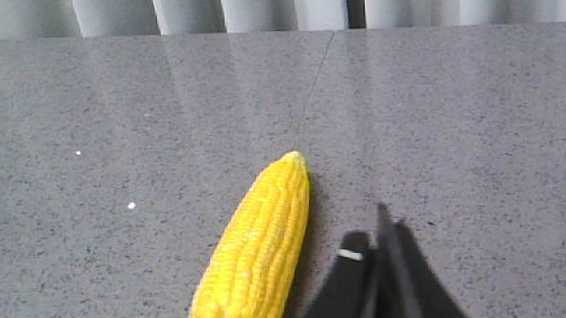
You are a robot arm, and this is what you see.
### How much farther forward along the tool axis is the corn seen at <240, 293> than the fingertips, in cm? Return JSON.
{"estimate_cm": 18.6}

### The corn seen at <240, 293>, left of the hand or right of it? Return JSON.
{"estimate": "left"}

